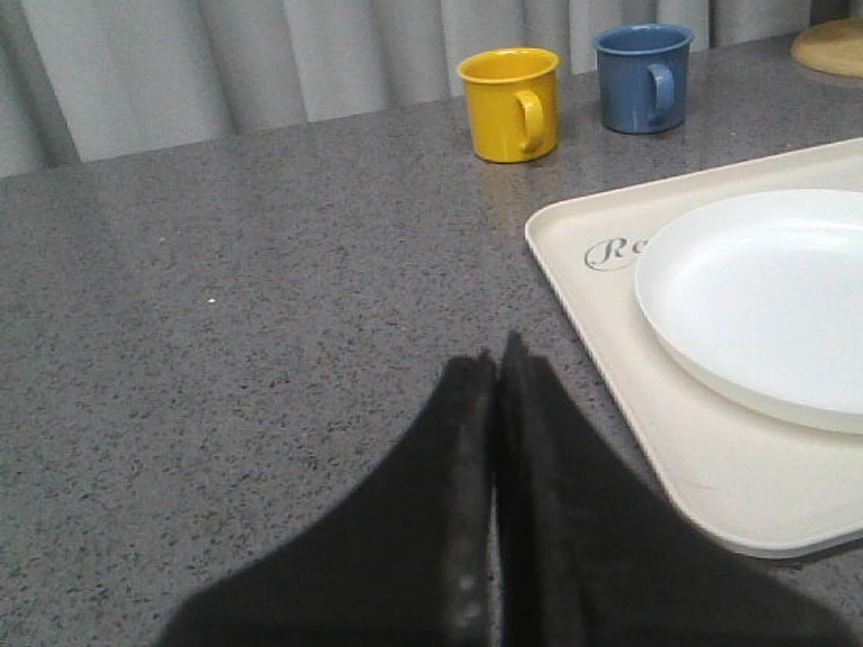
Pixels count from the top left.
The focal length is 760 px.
the white plate at (x=832, y=310) vs the yellow mug at (x=494, y=92) nearer camera: the white plate
width (the yellow mug at (x=494, y=92)): 6.7 centimeters
